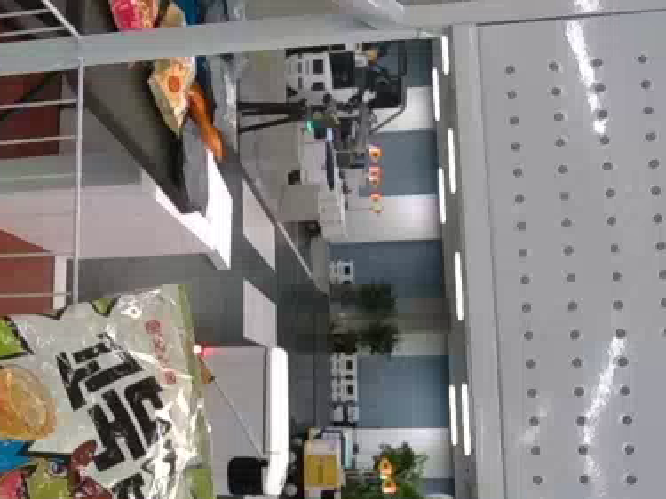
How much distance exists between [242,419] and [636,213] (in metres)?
3.073

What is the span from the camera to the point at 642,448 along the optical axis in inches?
15.73

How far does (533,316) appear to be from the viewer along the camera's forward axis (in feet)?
1.363

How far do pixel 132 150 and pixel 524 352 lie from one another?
1130mm

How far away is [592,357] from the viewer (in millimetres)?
409

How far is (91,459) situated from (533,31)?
14.26 inches

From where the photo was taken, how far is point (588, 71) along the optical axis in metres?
0.438

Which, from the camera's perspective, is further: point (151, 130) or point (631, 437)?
point (151, 130)

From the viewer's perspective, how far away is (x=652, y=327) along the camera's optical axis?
41.0 centimetres

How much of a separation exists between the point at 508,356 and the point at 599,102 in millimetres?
159

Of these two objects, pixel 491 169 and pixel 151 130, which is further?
pixel 151 130

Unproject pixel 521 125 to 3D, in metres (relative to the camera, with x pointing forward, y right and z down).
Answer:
(0.435, 0.111, -0.074)

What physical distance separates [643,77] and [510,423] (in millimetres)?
216

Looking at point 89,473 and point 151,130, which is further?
point 151,130

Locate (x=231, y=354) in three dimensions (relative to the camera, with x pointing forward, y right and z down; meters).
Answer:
(3.421, -0.502, 0.520)

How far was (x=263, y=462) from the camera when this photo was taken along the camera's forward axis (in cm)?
325.5

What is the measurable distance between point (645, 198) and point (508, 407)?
0.143 metres

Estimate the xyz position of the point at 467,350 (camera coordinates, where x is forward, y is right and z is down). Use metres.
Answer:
(0.413, 0.077, 0.059)

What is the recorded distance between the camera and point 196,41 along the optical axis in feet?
1.514

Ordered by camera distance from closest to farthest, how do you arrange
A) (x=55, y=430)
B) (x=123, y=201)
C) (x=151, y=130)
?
1. (x=55, y=430)
2. (x=151, y=130)
3. (x=123, y=201)

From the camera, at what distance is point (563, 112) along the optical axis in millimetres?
434

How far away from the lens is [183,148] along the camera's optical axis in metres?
1.622

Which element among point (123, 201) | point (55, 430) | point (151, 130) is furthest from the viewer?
point (123, 201)
